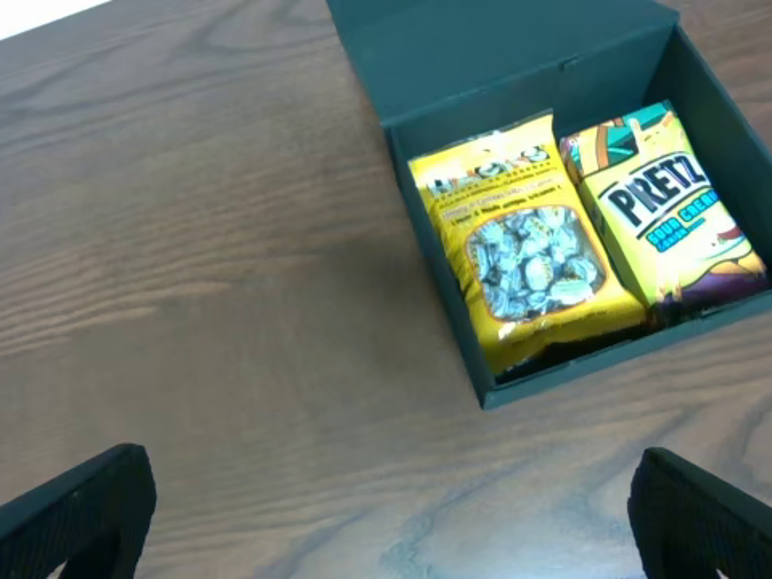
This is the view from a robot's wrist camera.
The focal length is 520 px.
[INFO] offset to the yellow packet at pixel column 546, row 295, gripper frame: 10.2 cm right; 7.8 cm down; 22.9 cm forward
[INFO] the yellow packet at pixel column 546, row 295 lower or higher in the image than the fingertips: higher
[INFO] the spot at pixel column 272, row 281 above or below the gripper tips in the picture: above
